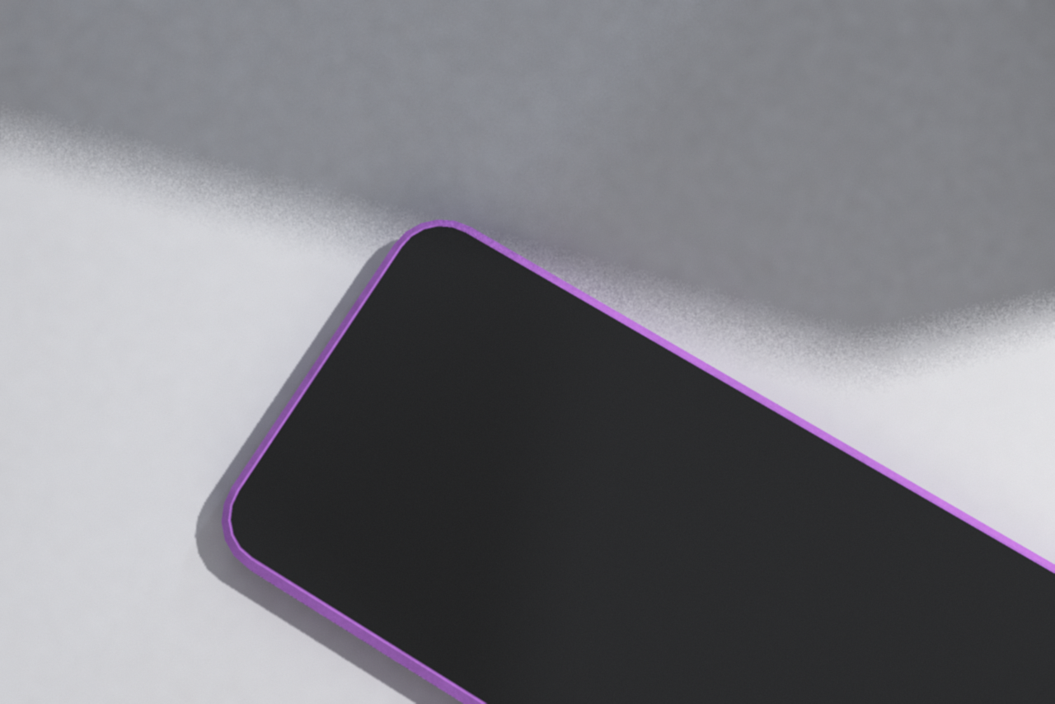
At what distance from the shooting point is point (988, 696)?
26.8cm

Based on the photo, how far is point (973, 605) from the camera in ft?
0.893

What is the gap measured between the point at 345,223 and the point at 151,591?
0.260 ft

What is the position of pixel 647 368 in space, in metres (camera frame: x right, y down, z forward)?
(0.022, 0.003, 0.283)

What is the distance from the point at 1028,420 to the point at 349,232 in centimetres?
13.6

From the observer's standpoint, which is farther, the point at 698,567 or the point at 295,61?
the point at 295,61

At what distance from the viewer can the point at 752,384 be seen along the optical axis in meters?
0.291

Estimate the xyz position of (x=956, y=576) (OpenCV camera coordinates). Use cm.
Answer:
(7.7, 4.0, 27.3)

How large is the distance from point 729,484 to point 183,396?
0.104 metres

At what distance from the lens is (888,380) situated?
292 millimetres

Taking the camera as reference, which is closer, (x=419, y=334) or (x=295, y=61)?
(x=419, y=334)

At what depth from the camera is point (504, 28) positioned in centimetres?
31.1

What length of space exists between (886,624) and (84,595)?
0.477 feet

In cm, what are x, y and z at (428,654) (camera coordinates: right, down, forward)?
(-1.8, 5.3, 26.8)

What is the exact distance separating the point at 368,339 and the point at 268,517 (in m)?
0.038

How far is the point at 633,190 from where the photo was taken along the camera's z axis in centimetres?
30.1

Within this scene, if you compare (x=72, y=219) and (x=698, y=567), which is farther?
(x=72, y=219)

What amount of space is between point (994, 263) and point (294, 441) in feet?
0.460

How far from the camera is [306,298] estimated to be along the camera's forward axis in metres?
0.294

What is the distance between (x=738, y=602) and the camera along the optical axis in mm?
272

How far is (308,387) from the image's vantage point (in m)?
0.281
